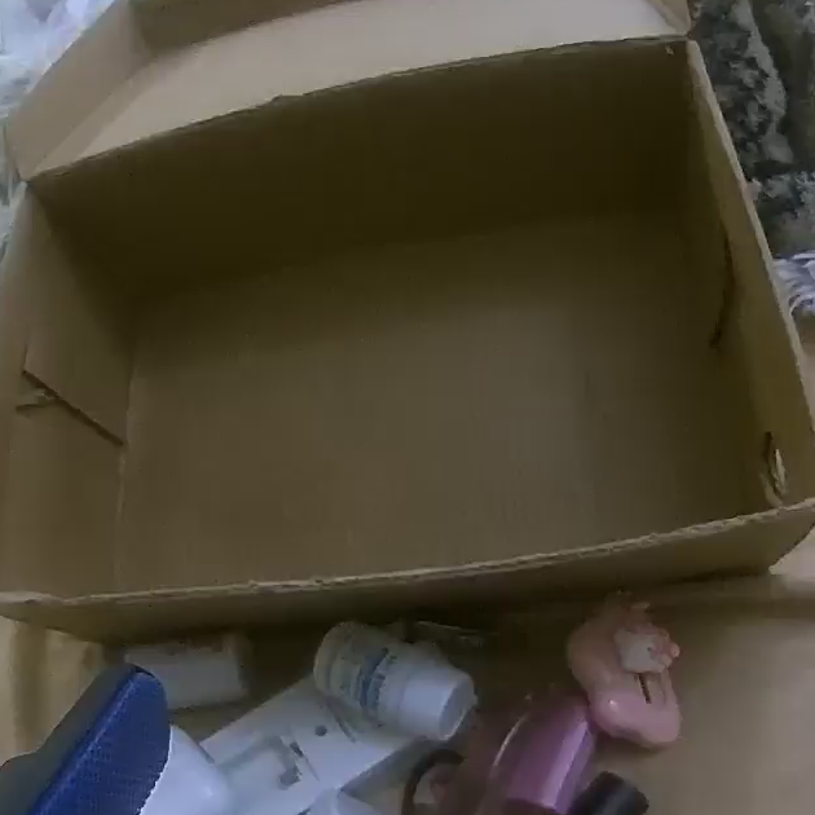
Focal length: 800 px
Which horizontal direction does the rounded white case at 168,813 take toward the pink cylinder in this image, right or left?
right

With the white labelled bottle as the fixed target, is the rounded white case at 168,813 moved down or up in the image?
up

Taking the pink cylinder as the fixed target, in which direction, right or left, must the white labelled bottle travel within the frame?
right

